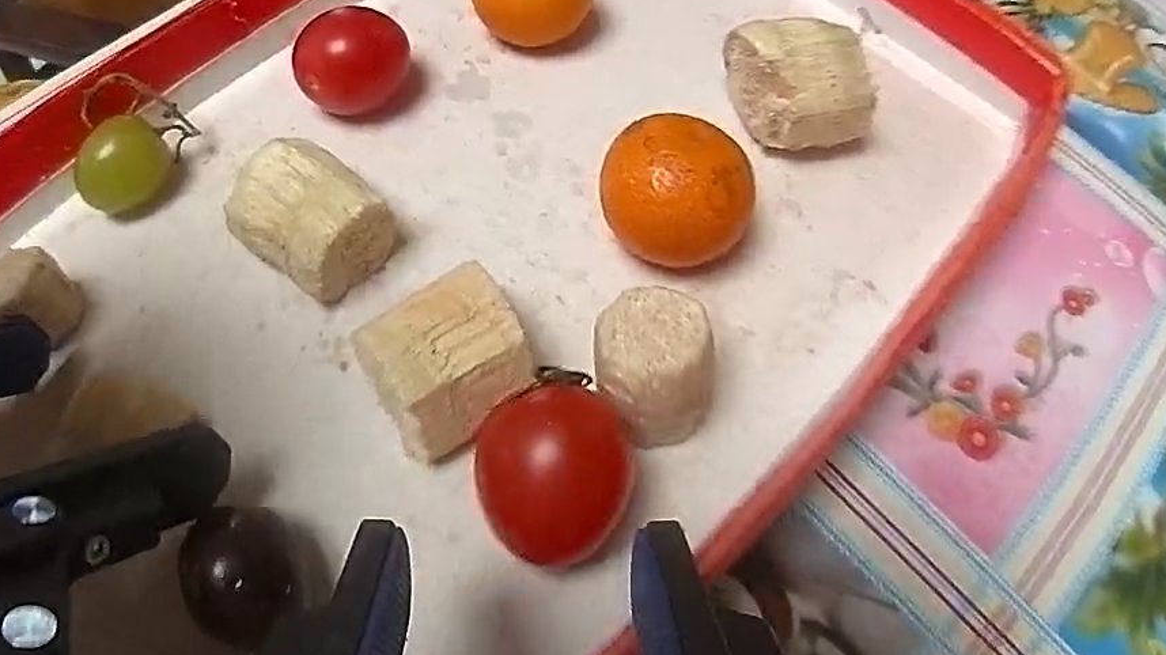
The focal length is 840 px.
Determine whether the stemmed tomato located at (x=555, y=474) is narrower than 60 mm. Reply YES or NO. Answer: YES
